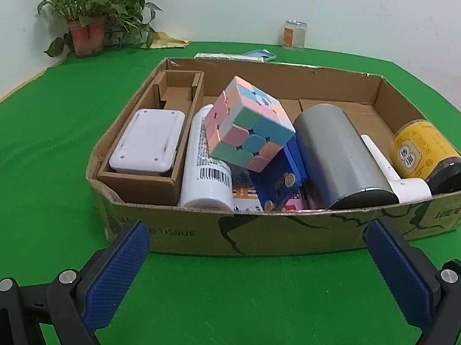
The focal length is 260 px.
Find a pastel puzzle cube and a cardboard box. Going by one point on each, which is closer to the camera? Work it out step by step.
Pastel puzzle cube: at (248, 125), depth ≈ 23.6 cm
Cardboard box: at (376, 108), depth ≈ 52.9 cm
Compare the depths: 23.6 < 52.9
Closer: pastel puzzle cube
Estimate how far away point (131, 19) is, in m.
0.826
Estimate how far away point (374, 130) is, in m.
0.459
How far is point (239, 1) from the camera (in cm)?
91.5
